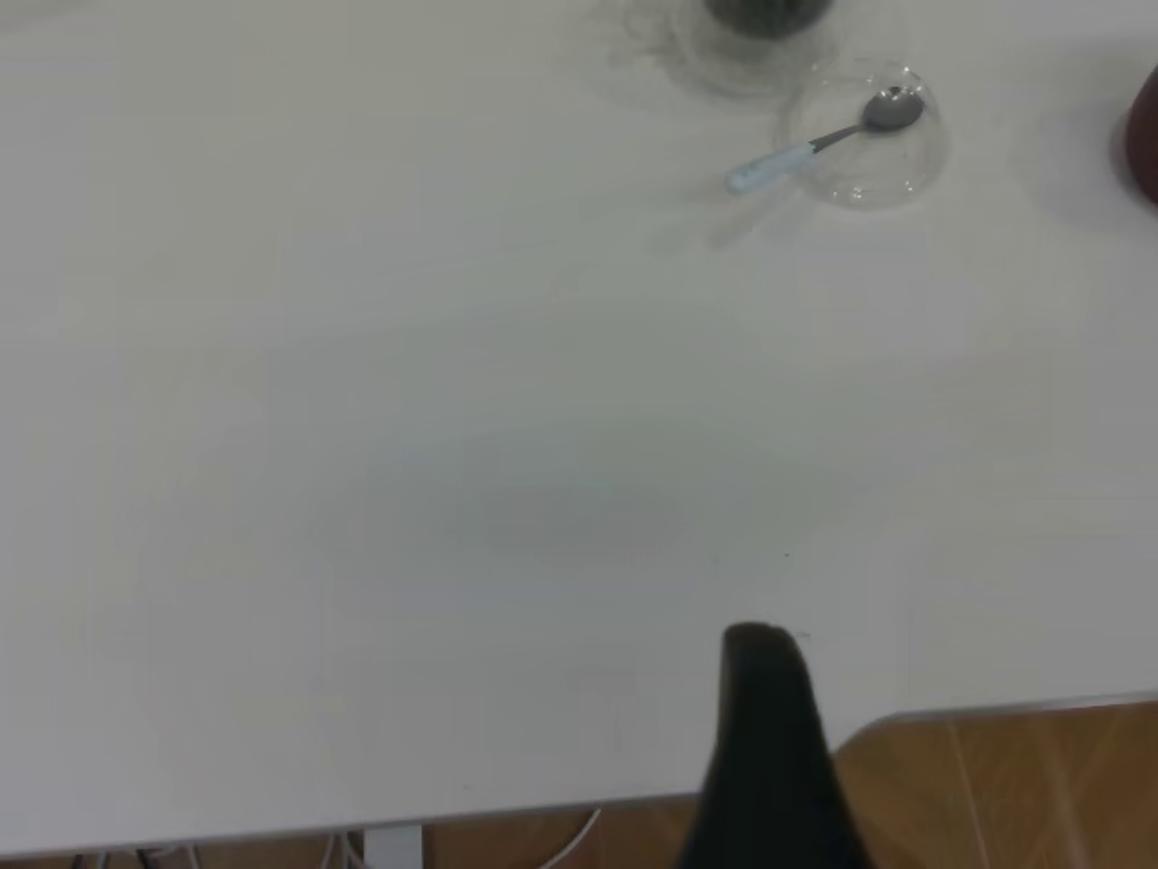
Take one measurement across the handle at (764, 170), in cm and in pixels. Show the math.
Real span ≈ 5.0 cm
Endpoints: (727, 186), (813, 151)
Span in pixels = √((813 − 727)² + (186 − 151)²) = 93 px
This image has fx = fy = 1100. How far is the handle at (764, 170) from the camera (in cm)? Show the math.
Distance = focal length × real span ÷ span in pixels = 1100 × 5.0 ÷ 93 = 59.1 cm
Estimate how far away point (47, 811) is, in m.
0.450
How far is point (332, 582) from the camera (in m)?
0.489
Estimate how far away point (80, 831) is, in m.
0.446
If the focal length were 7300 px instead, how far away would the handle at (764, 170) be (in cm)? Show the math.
Distance = focal length × real span ÷ span in pixels = 7300 × 5.0 ÷ 93 = 392.5 cm
